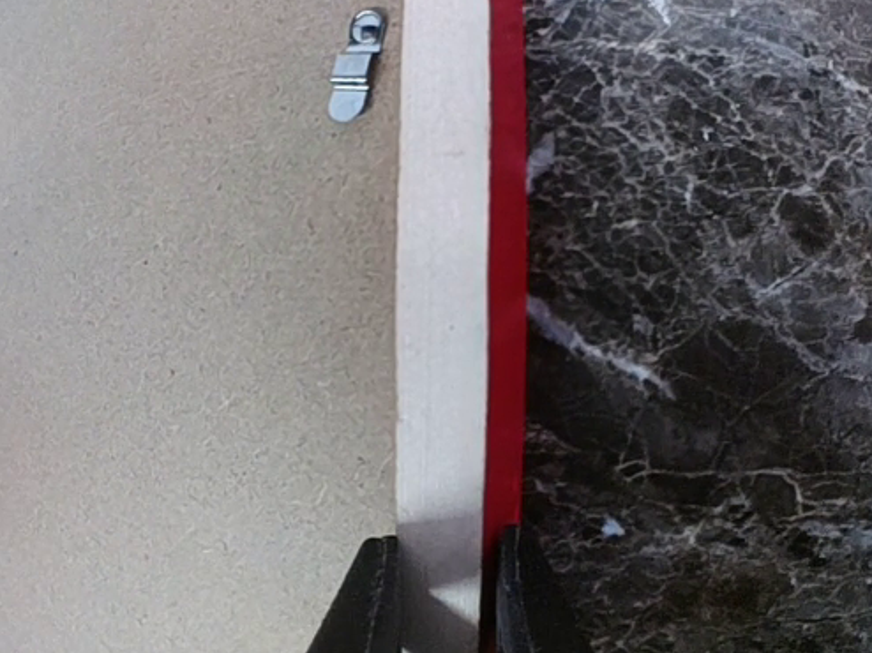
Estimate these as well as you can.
Straight-line range from the fingertips to the small metal turn clip at (350, 76): 0.091 metres.
